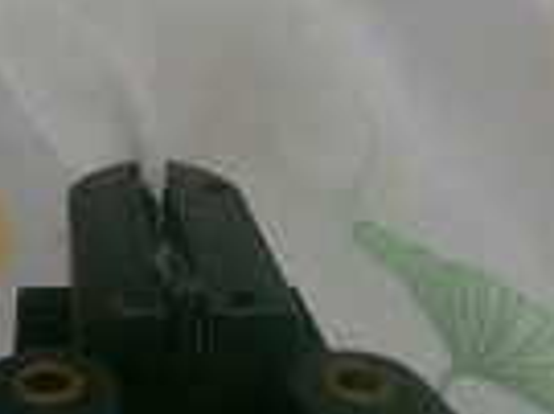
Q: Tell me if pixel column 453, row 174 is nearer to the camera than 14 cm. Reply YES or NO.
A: NO
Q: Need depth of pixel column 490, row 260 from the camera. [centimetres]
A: 19.6 cm
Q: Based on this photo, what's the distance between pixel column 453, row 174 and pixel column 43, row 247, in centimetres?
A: 9.0 cm
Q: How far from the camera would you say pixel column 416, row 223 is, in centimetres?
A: 19.9 cm
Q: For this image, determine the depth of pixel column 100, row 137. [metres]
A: 0.143 m
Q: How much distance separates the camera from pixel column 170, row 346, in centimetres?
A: 8.4 cm
